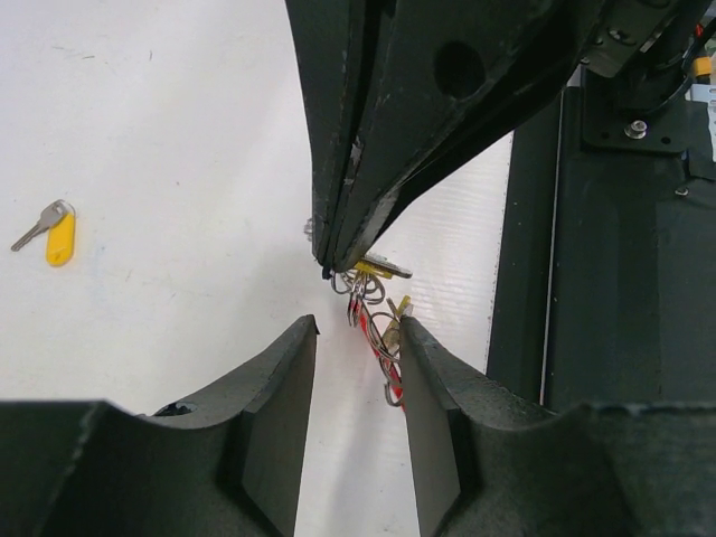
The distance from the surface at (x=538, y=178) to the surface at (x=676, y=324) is 13.2 cm.
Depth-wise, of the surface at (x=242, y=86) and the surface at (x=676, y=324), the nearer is the surface at (x=676, y=324).
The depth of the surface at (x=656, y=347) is 26.3 cm.
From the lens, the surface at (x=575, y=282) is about 28.6 cm away.
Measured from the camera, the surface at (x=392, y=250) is 31.2 cm away.
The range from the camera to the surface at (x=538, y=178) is 32.2 cm.
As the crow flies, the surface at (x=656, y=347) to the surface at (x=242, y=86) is 37.8 cm.
